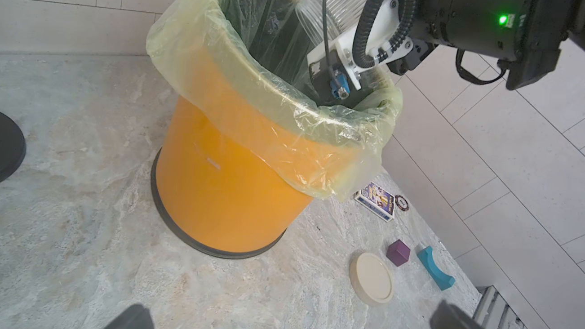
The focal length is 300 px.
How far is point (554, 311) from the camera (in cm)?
61.9
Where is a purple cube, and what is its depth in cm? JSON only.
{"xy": [398, 251], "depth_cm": 56.0}
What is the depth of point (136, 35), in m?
0.551
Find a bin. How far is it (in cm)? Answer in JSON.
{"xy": [258, 152], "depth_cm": 28.3}
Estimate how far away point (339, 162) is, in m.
0.285
